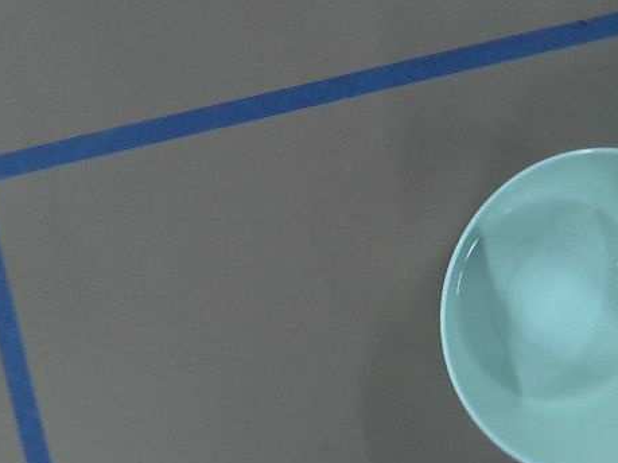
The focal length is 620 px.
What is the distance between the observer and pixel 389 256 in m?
0.270

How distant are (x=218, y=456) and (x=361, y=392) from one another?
67 mm

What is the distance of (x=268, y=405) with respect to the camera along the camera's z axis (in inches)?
10.62

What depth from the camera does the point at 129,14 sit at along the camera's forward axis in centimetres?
26.5

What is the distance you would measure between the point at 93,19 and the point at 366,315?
17.0 centimetres

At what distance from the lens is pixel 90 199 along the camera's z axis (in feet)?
0.873

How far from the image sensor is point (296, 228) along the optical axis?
26.8 cm

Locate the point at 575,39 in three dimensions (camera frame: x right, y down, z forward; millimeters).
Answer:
(116, -84, 270)

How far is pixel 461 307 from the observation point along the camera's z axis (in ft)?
0.883

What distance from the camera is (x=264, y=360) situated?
0.269 metres

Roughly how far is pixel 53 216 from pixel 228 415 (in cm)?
11.2

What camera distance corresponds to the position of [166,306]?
268mm

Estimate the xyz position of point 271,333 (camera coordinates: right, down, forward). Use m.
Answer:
(-0.016, 0.044, 0.269)

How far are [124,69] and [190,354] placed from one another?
124mm

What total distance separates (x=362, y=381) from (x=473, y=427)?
0.053m

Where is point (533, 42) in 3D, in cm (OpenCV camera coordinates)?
(9.8, -8.2, 27.0)

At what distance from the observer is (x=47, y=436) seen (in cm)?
26.8

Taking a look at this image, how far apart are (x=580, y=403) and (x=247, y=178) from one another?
0.174m
